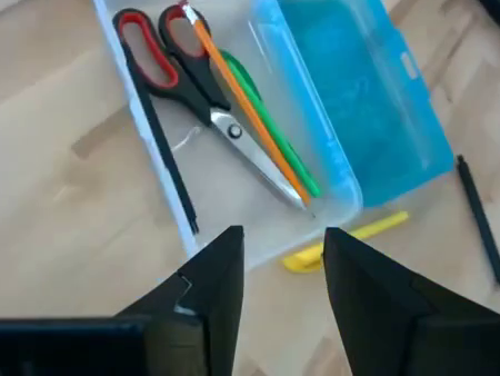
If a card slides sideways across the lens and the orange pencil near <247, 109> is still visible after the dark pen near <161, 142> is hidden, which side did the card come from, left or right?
left
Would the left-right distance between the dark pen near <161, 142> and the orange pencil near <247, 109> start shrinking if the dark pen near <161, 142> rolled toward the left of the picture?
no
